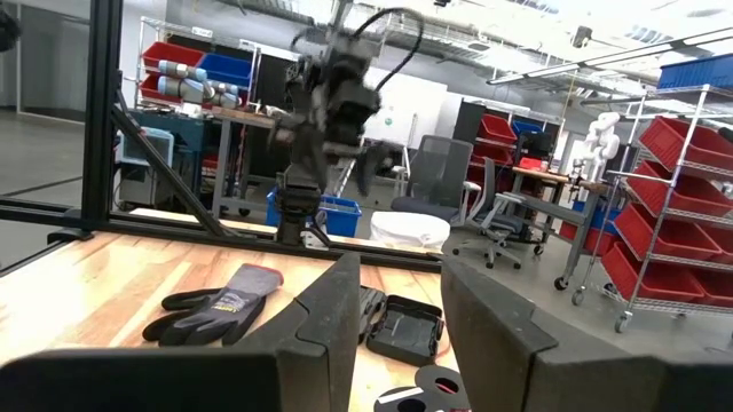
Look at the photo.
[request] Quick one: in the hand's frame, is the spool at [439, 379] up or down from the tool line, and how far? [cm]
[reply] It's 25.4 cm down in the gripper's frame.
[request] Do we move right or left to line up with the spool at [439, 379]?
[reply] Right.
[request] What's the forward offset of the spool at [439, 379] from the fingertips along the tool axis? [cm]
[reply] Around 21.0 cm forward.
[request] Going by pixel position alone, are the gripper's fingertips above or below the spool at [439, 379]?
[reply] The gripper's fingertips appear above the spool at [439, 379] in the image.
